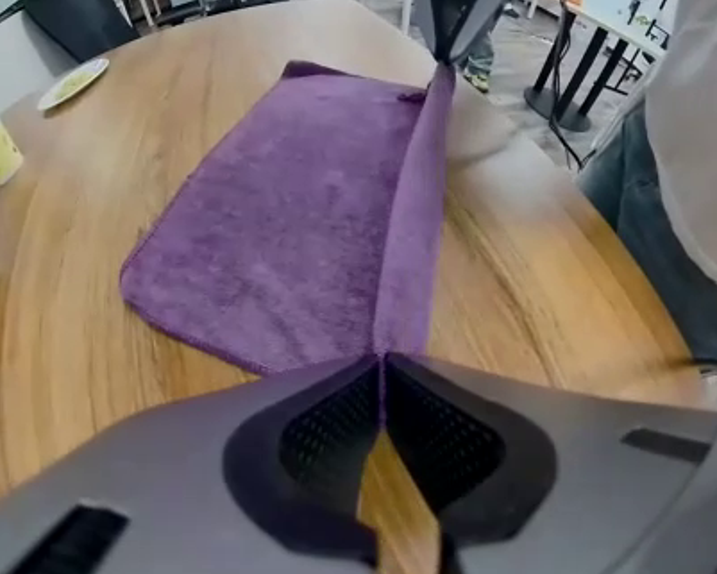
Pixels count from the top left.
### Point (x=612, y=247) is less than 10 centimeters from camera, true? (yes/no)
No

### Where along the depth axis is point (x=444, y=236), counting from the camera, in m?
0.175 meters or so.

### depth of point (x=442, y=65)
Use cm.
Point (x=442, y=65) sits about 19.5 centimeters away.

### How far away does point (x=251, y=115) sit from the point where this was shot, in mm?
Somewhere near 218 millimeters.

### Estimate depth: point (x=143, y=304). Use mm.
Around 153 millimeters.

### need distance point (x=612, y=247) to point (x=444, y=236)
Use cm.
Estimated: 15.9 centimeters.

